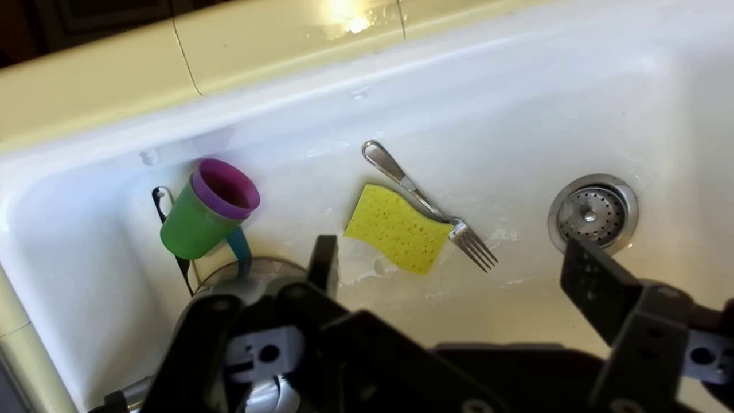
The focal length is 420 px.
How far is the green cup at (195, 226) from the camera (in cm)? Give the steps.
Actual size ≈ 6.1 cm
Edges: (171, 209), (217, 243)
Apparent size = √((217 − 171)² + (243 − 209)²) = 57 px
Depth = focal length × actual size / apparent size = 420 × 6.1 / 57 = 44.9 cm
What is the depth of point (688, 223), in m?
0.510
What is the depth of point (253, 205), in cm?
48.1
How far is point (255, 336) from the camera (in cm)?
11.0
